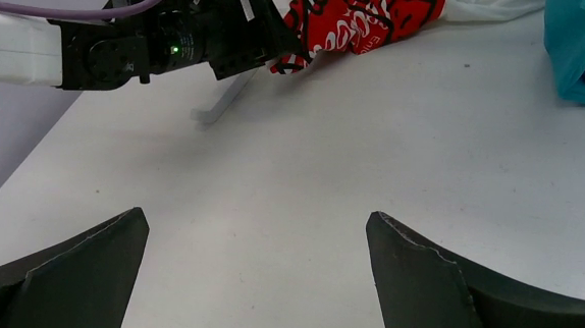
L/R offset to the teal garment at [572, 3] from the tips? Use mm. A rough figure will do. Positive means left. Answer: -243
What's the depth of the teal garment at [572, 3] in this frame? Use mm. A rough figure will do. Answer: 314
